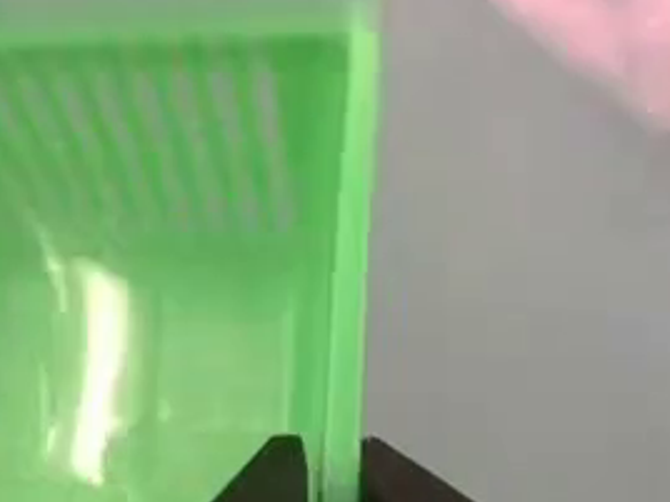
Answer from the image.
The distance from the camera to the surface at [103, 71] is 5.8 inches.
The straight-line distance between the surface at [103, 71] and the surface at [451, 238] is 6.6 inches.
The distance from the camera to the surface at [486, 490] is 9.9 inches.
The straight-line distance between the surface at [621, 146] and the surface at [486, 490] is 6.9 inches.
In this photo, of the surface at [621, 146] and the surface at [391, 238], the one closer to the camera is the surface at [391, 238].
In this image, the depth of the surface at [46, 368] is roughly 6.9 inches.
